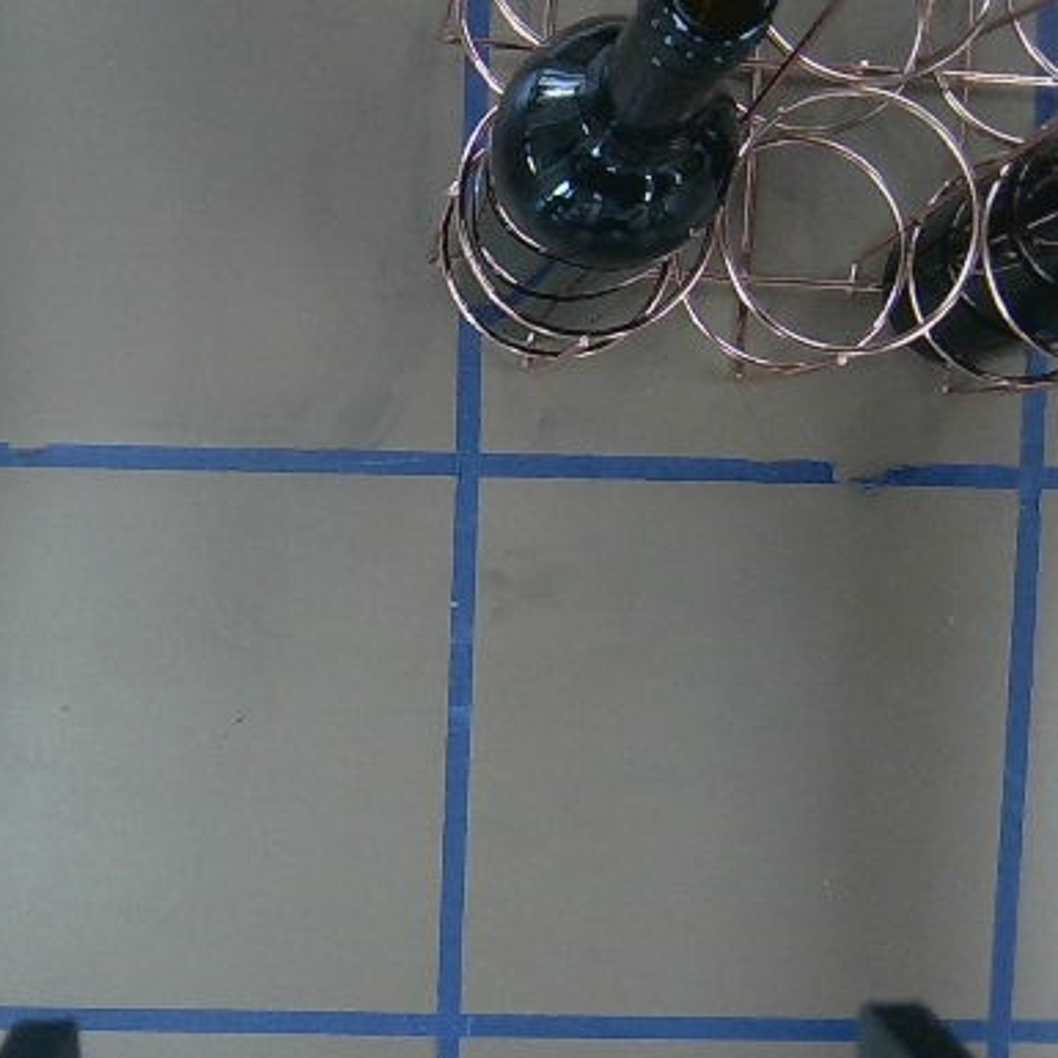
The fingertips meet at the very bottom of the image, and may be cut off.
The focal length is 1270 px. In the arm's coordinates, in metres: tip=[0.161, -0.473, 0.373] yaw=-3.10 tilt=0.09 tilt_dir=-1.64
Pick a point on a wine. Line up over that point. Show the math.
Wine: at (614, 138)
Going straight down, the gripper lands at: (390, 706)
Gap right in the image ≈ 0.059 m
Gap up in the image ≈ 0.174 m
Image right, in the arm's axes = (cos(yaw), sin(yaw)) = (cos(-3.10), sin(-3.10)) = (-0.999, -0.042)
Image up, in the arm's axes = (-sin(yaw), cos(yaw)) = (0.042, -0.999)
Move = gap right · image right + gap up · image up = 0.059 · (-0.999, -0.042) + 0.174 · (0.042, -0.999) = (-0.052, -0.176) m
Goal = tip + move = (0.161, -0.473) + (-0.052, -0.176) = (0.109, -0.649) m
Distance to move = √((-0.052)² + (-0.176)²) = 0.184 m
Lined up before moving (within 0.02 m)? 0.184 ≥ 0.02, so no
